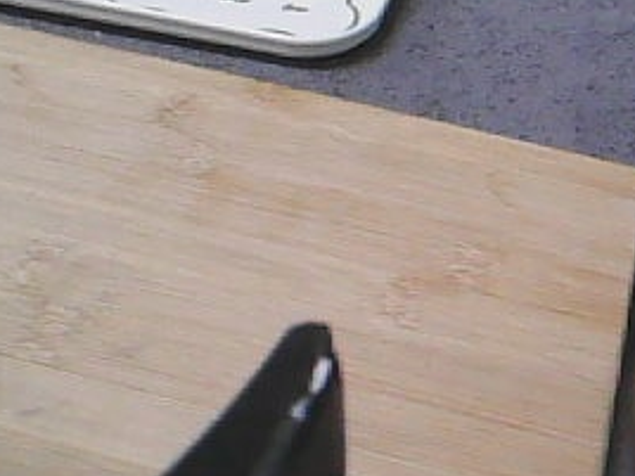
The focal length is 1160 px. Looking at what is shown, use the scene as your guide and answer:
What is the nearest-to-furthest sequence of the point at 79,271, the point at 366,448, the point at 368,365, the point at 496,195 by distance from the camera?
1. the point at 366,448
2. the point at 368,365
3. the point at 79,271
4. the point at 496,195

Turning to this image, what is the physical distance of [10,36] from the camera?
46.3 centimetres

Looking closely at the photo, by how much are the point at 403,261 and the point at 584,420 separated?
0.079 metres

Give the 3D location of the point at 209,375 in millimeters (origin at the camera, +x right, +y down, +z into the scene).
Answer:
(-29, 37, 338)

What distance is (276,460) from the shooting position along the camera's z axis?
8.9 cm

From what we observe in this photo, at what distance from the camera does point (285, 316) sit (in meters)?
0.356

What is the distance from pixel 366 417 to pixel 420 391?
1.8 cm

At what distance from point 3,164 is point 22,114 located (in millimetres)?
28

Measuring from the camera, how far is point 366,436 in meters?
0.322

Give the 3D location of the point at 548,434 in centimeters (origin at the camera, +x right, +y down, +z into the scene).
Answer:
(6.3, 5.3, 32.3)

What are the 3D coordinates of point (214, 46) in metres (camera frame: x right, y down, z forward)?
(-0.043, -0.080, 0.494)

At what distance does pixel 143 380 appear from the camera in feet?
1.106

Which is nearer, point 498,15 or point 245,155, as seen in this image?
point 245,155

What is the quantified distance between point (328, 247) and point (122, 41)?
166 mm

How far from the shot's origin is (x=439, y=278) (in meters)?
0.369

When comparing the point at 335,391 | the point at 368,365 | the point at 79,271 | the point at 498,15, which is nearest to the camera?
the point at 335,391

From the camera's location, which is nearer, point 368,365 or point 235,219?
point 368,365

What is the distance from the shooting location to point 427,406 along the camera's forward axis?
1.082ft

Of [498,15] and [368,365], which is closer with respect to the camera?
[368,365]

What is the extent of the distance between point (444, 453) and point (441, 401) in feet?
0.058

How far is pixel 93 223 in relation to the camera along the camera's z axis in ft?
1.261

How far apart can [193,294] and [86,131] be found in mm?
90

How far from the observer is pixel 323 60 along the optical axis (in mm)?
491
